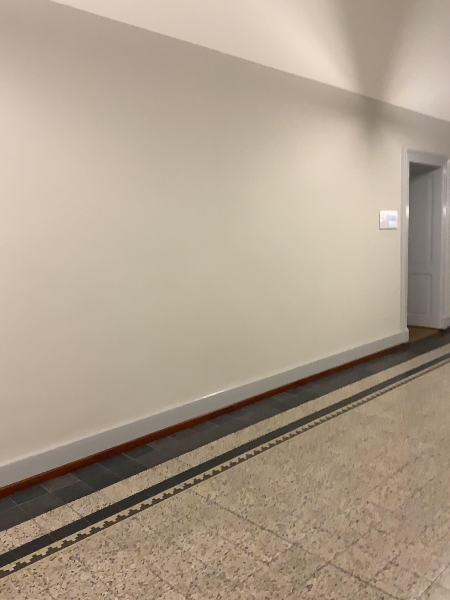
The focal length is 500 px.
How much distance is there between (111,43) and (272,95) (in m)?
1.70

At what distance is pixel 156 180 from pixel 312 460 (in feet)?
7.51

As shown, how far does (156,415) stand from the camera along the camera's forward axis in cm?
388

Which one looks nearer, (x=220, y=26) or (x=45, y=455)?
(x=45, y=455)

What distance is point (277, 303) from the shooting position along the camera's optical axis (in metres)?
4.78

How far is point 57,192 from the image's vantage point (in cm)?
320

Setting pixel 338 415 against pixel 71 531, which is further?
pixel 338 415

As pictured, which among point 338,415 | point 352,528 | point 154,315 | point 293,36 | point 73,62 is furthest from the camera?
point 293,36

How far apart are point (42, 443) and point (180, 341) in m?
1.27

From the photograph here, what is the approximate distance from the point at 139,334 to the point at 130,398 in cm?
48

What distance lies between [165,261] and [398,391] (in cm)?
252

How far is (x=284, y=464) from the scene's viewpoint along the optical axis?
132 inches

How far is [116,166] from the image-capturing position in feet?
11.5

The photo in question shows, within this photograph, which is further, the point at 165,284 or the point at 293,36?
the point at 293,36

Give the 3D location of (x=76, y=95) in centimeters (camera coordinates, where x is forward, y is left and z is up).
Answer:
(324, 97, 133)

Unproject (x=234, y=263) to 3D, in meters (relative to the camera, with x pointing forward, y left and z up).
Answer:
(4.38, -0.08, 0.32)

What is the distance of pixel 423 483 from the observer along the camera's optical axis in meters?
3.04

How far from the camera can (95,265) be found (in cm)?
343

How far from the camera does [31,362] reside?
10.3 feet

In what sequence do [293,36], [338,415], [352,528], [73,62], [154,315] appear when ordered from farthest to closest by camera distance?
[293,36], [338,415], [154,315], [73,62], [352,528]

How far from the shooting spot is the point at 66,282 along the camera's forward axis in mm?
3288

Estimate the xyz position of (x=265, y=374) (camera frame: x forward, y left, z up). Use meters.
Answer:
(4.73, -0.38, -0.70)

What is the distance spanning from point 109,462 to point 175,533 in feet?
3.19
